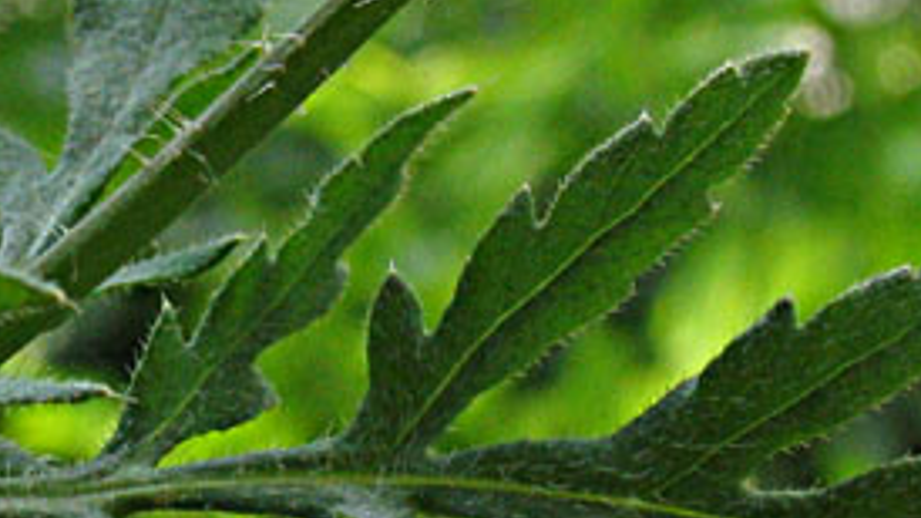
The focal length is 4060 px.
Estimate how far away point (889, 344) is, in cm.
23.9
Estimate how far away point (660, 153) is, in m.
0.241
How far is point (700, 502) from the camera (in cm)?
24.6
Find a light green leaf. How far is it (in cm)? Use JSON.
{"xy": [156, 21], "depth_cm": 26.0}
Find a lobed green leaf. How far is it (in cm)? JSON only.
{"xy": [566, 253], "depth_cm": 24.4}
